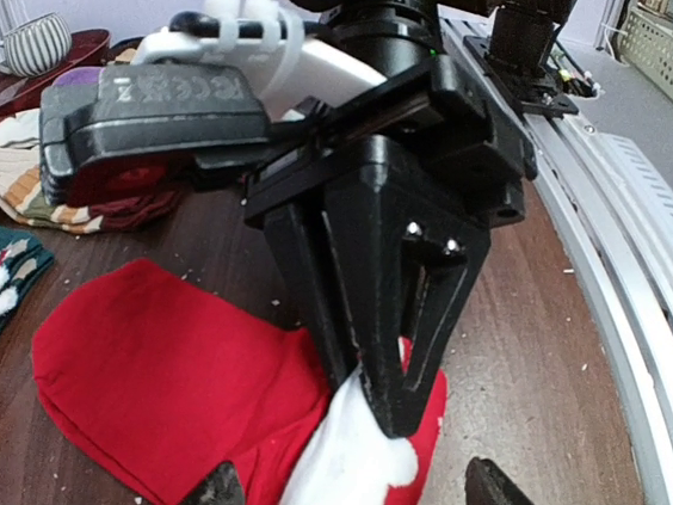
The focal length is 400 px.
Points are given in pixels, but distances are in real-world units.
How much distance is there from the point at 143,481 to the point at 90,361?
60 millimetres

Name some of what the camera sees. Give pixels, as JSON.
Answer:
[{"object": "white band", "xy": [358, 479]}]

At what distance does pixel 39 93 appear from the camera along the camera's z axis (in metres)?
0.347

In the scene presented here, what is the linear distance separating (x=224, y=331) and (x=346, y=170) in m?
0.090

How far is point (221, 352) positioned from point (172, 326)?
0.027m

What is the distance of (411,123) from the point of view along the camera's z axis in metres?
0.108

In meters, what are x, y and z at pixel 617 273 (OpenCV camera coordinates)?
(0.158, 0.010, 0.188)

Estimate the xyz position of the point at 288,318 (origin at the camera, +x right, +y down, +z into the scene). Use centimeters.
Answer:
(-2.1, 2.8, 17.2)

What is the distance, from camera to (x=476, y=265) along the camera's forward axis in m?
0.132

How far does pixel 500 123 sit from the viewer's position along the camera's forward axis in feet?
0.348

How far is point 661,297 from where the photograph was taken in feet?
0.574

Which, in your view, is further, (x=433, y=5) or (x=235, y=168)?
(x=433, y=5)

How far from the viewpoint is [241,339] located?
0.516 feet

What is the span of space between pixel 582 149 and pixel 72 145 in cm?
33.0

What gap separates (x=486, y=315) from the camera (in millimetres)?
172

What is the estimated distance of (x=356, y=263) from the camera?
0.353ft

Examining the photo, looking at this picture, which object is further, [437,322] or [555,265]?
[555,265]

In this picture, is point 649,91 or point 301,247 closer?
point 301,247
